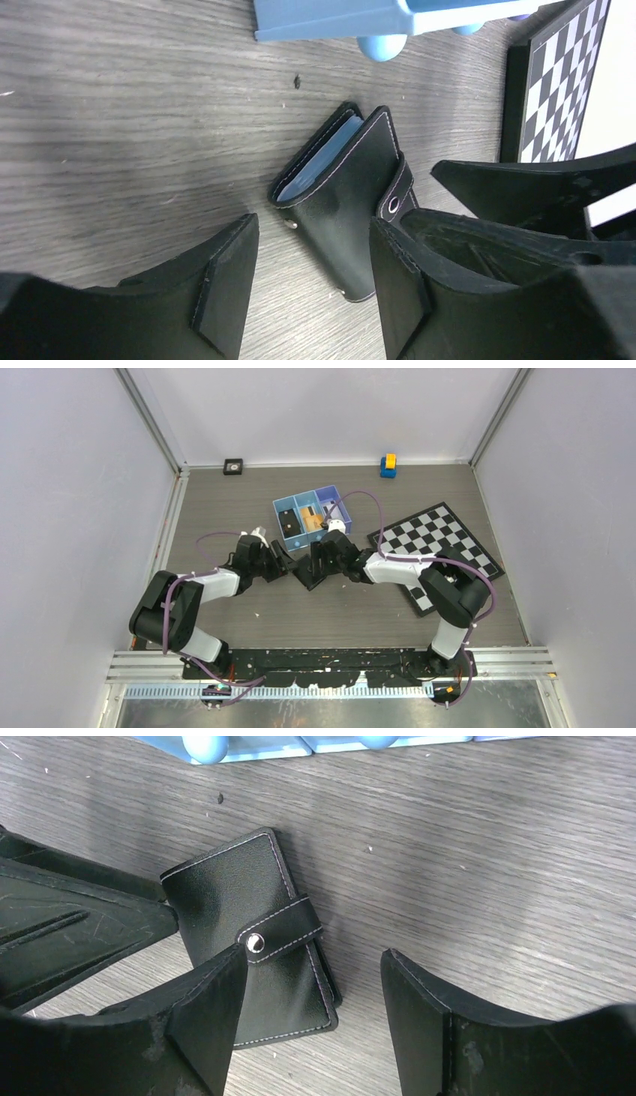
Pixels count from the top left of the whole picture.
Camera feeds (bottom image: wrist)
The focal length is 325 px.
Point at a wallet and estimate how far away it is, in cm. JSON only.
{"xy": [247, 923], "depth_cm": 16.3}
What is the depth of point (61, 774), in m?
0.212
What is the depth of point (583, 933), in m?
0.142
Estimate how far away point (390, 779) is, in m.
0.156
